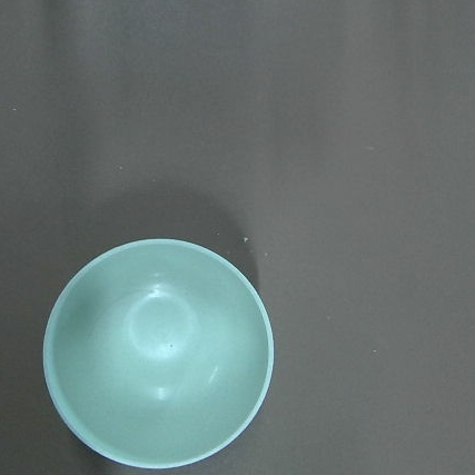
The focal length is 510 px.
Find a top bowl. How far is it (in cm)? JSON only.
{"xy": [158, 344], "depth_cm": 35.5}
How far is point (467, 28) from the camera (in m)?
0.371
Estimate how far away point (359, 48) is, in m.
0.366
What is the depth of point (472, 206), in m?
0.370
